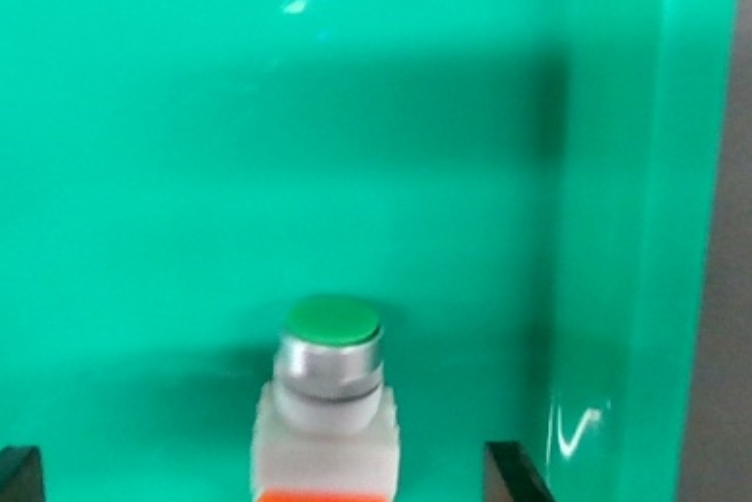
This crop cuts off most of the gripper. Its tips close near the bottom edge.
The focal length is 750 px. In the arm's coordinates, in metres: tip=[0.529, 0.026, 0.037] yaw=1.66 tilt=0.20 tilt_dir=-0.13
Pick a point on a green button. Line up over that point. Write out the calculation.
Green button: at (322, 318)
Going straight down, the gripper lands at: (276, 434)
Error right in the picture ≈ 0.012 m
Error up in the picture ≈ 0.025 m
Picture right, in the arm's axes = (cos(yaw), sin(yaw)) = (cos(1.66), sin(1.66)) = (-0.089, 0.996)
Picture up, in the arm's axes = (-sin(yaw), cos(yaw)) = (-0.996, -0.089)
Move = error right × picture right + error up × picture up = 0.012 × (-0.089, 0.996) + 0.025 × (-0.996, -0.089) = (-0.026, 0.010) m
Goal = tip + move = (0.529, 0.026) + (-0.026, 0.010) = (0.503, 0.036) m
Distance to move = √((-0.026)² + 0.010²) = 0.028 m
Already lined up (within 0.02 m)? 0.028 ≥ 0.02, so no
